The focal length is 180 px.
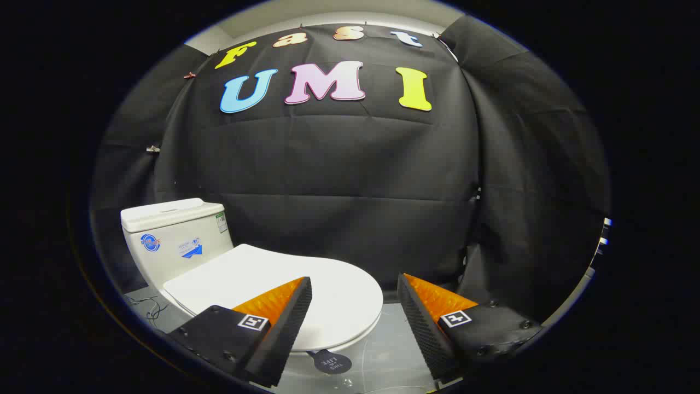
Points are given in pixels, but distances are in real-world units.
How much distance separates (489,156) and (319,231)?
0.878m

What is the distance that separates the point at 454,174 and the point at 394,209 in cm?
34.4

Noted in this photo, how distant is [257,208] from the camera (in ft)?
2.253

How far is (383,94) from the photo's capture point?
0.661 metres

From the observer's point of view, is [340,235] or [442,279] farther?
[442,279]

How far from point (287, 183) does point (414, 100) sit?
2.344 feet

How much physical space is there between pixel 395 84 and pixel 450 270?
3.699ft

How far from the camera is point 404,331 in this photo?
1.520 feet

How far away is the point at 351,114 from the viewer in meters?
0.672

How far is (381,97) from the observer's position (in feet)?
2.175

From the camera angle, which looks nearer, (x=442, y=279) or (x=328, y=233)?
(x=328, y=233)

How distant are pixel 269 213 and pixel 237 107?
0.640 m

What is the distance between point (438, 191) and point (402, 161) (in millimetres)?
227

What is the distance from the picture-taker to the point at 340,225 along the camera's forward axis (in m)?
0.729

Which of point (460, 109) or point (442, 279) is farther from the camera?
point (442, 279)

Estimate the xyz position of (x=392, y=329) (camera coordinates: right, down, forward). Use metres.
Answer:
(0.138, 0.519, 0.483)

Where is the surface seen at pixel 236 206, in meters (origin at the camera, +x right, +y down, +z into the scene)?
(-0.525, 0.009, 0.674)

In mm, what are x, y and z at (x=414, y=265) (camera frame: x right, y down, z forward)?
(286, 339, 785)

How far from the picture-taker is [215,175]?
64.5cm

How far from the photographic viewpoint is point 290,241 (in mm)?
720

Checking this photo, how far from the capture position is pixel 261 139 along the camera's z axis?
658 mm
